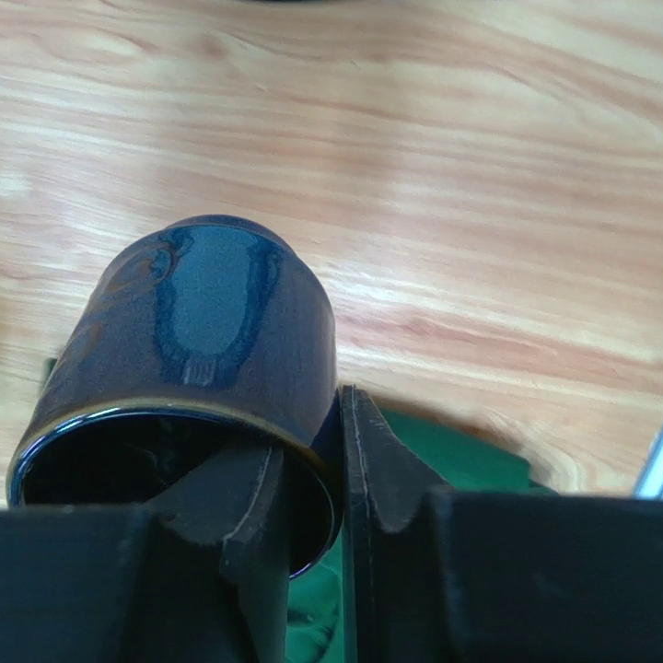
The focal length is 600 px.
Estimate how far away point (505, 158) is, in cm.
26.8
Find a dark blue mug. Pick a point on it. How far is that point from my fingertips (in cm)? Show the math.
Where the fingertips would meet: at (312, 397), depth ≈ 14.9 cm
Dark blue mug: at (197, 355), depth ≈ 10.1 cm
Forward = object depth - fingertip depth = 10.1 - 14.9 = -4.8 cm
Right of the fingertips ≈ -1.9 cm
Down from the fingertips ≈ -1.3 cm
Total distance = √(forward² + right² + down²) = √((-4.8)² + (-1.9)² + (-1.3)²) = 5.3 cm
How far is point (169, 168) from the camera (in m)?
0.273
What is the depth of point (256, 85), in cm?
25.8
